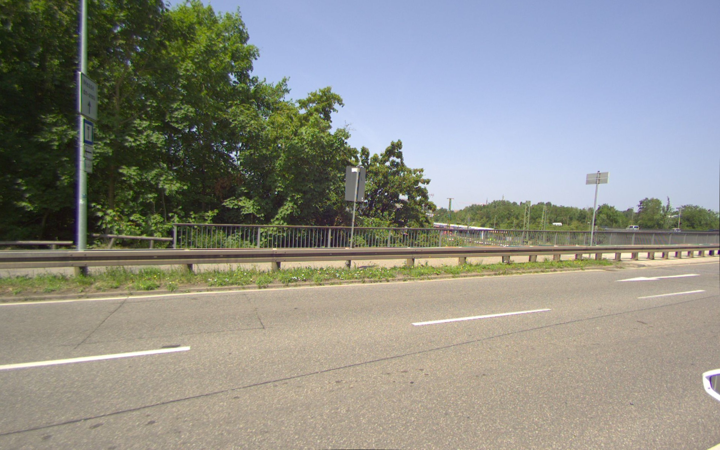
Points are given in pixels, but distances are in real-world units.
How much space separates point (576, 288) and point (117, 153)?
14855 millimetres

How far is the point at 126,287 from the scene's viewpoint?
7.33 metres

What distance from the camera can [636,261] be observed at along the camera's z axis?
50.0ft

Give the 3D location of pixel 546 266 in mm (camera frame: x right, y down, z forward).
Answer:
(6299, 1280, 12650)

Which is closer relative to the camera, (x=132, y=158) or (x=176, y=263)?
(x=176, y=263)

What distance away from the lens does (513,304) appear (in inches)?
275

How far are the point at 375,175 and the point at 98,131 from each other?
10.7 metres

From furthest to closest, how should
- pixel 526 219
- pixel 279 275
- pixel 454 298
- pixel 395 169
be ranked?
pixel 526 219 → pixel 395 169 → pixel 279 275 → pixel 454 298

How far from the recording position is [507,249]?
12516 mm

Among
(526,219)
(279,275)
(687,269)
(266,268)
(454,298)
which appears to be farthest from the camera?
(526,219)

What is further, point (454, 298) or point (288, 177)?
point (288, 177)

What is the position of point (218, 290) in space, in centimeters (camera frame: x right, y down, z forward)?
(-306, 127, 785)

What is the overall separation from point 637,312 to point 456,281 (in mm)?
3934

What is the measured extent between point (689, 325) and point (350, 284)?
6.23 m

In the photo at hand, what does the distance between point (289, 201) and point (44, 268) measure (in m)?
6.53

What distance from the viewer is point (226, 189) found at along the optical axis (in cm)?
1485

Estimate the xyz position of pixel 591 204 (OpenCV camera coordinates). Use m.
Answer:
(9.16, -0.87, 14.77)

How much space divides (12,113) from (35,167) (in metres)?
1.70

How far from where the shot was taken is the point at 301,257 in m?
9.24

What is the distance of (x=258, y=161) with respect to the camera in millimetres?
12658

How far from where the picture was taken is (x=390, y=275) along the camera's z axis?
31.9ft

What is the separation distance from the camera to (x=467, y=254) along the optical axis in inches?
458

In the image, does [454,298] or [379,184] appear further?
[379,184]
